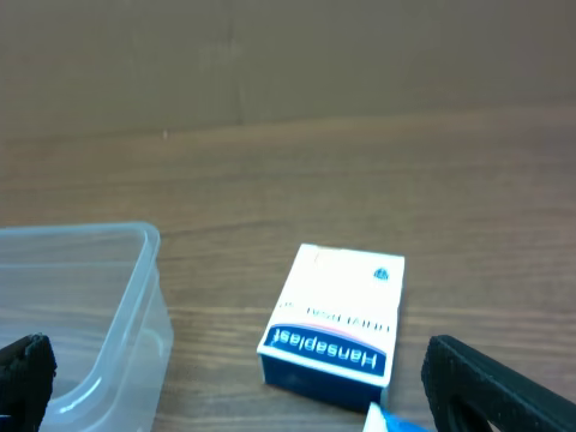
will need to grip the white Hansaplast box, how wide is it
Answer in cm. Answer: 7.9
distance from camera to the white Hansaplast box? Answer in cm. Answer: 24.2
How long is the white Hansaplast box from one end to the other? Answer in cm. Answer: 11.1
